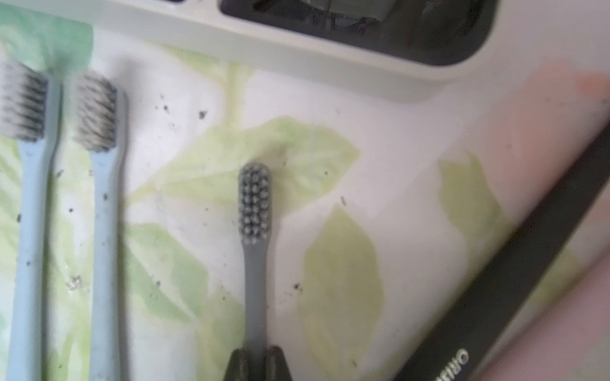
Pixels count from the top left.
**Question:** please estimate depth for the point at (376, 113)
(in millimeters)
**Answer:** 99 mm.

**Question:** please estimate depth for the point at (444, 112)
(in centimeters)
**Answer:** The point at (444, 112) sits about 10.2 cm away.

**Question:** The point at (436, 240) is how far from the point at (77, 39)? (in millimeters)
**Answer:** About 124 mm, straight-line.

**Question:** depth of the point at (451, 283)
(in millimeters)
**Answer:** Estimated at 104 mm.

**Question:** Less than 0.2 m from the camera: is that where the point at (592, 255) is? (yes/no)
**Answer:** yes

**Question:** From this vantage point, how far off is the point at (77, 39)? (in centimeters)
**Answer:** The depth is 8.5 cm.

